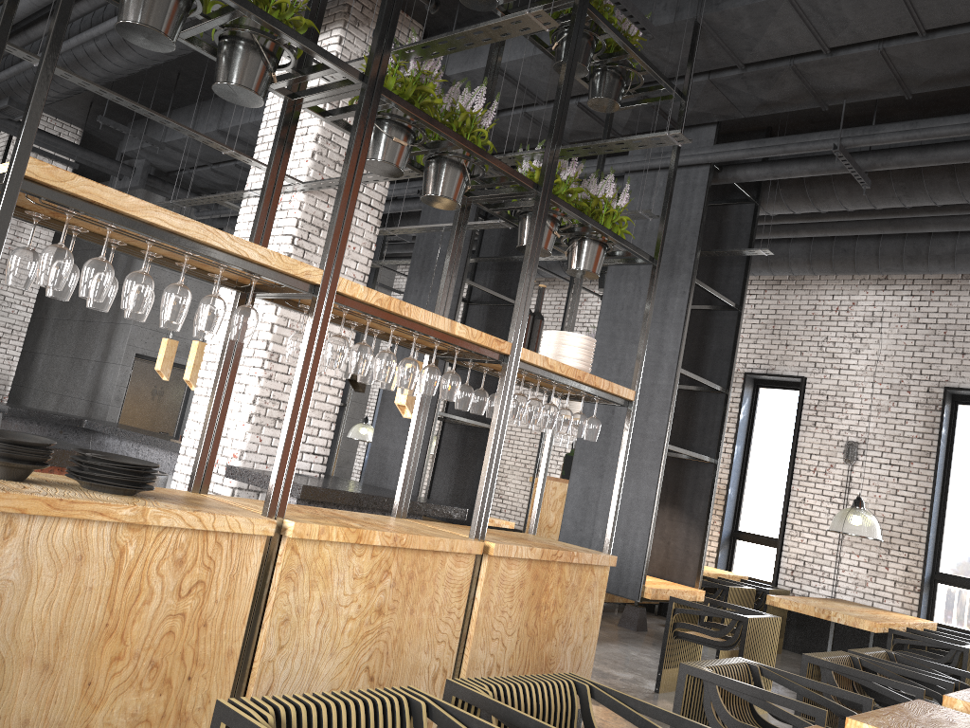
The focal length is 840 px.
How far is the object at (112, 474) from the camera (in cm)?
304.6
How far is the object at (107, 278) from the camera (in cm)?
316.2
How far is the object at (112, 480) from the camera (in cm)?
304.3
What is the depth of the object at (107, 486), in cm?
304.2
